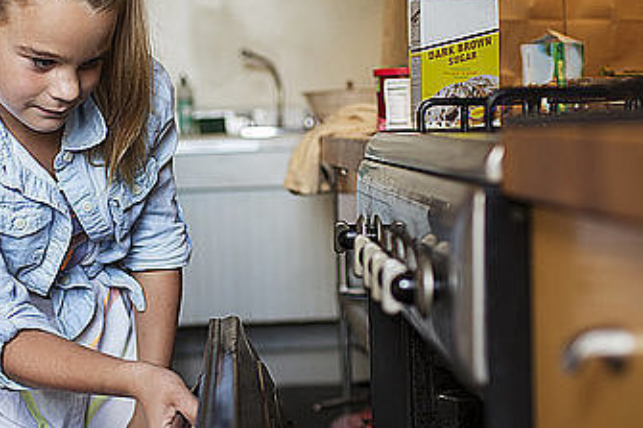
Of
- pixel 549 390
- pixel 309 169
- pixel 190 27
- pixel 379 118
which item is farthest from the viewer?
pixel 190 27

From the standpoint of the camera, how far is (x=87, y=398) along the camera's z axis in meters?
1.40

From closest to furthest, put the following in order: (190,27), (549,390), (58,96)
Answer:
(549,390), (58,96), (190,27)

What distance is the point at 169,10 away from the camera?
4.05m

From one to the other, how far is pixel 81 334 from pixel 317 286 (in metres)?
2.14

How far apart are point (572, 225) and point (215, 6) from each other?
142 inches

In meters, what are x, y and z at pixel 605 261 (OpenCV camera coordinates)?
(0.14, 0.02, 0.54)

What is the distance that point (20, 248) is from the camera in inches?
50.4

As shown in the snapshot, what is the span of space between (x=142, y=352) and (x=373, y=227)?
0.46 metres

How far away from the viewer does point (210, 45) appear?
4.07m

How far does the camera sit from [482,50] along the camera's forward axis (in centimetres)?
138

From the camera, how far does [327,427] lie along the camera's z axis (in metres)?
3.07

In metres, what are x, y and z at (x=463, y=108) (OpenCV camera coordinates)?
(0.13, -0.10, 1.05)

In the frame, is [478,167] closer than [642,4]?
Yes

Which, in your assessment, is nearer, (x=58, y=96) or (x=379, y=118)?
(x=58, y=96)

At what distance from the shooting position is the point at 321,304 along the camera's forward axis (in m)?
3.50

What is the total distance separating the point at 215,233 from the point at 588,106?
2103mm

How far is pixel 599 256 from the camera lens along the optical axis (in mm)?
544

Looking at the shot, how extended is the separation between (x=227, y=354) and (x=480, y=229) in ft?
1.42

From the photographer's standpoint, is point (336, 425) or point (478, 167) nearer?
point (478, 167)

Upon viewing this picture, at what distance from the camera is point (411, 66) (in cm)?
149

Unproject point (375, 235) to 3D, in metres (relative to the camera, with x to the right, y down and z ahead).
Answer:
(0.05, 0.02, 1.09)

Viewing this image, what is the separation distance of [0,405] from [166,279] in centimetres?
27
